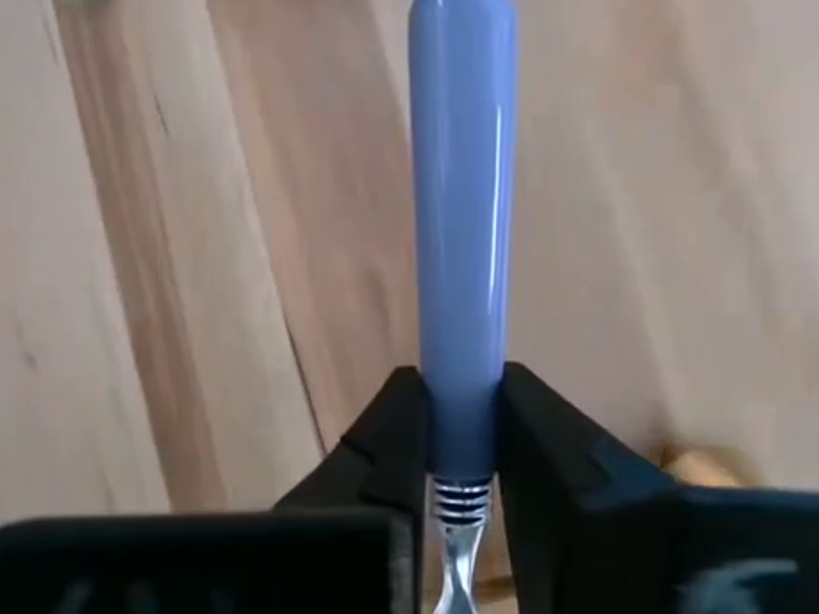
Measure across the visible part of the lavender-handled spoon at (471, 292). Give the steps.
Real span ≈ 1.4 cm
Opposite edges: (418, 292), (507, 292)
Span in pixels = 507 - 418 = 89 px
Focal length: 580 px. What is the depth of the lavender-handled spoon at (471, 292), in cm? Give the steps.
Distance = focal length × real span / span in pixels = 580 × 1.4 / 89 = 9.1 cm
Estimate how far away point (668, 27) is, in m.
0.143
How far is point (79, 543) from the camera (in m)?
0.035
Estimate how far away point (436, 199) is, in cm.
8.6
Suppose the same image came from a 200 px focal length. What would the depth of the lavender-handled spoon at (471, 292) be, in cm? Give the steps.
Distance = focal length × real span / span in pixels = 200 × 1.4 / 89 = 3.1 cm
